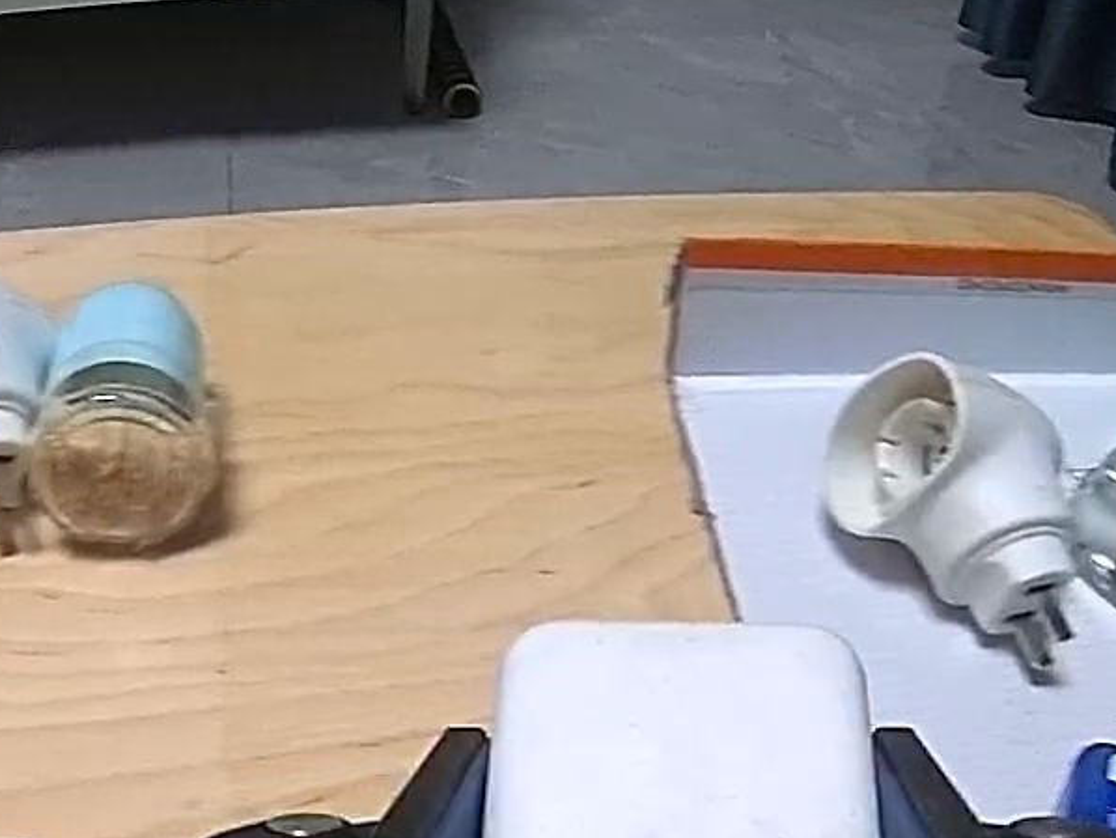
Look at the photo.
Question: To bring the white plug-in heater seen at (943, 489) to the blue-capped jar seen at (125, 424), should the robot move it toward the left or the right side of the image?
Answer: left

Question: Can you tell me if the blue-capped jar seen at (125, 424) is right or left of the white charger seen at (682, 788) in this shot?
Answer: left

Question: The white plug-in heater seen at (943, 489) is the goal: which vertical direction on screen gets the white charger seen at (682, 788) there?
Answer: up

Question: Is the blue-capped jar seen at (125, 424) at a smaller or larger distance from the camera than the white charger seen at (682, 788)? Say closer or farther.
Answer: farther

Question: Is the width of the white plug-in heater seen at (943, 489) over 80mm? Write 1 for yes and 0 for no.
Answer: 0

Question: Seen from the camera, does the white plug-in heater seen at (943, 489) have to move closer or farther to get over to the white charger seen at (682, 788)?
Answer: closer

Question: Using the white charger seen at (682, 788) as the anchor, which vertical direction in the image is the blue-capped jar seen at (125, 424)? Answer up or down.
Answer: up

